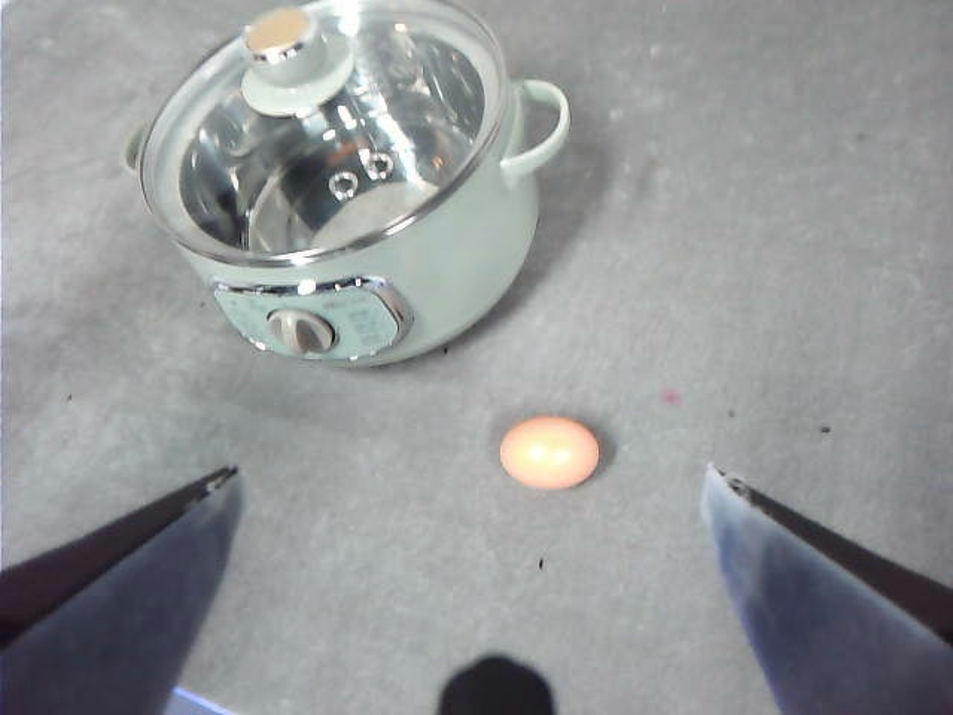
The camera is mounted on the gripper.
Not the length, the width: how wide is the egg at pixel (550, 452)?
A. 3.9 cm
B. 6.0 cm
B
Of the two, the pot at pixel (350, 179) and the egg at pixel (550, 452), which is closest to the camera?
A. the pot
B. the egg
B
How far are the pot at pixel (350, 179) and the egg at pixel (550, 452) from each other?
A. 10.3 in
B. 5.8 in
A
